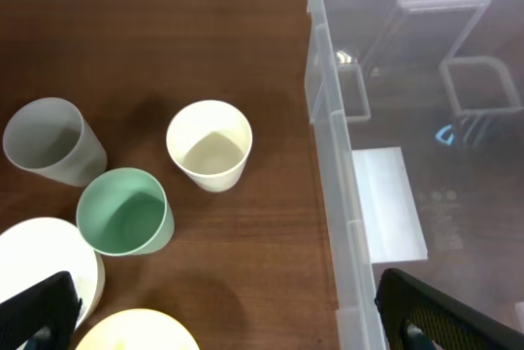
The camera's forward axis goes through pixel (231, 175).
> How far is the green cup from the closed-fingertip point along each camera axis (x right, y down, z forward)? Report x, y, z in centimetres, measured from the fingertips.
-11.3, 1.3, 24.6
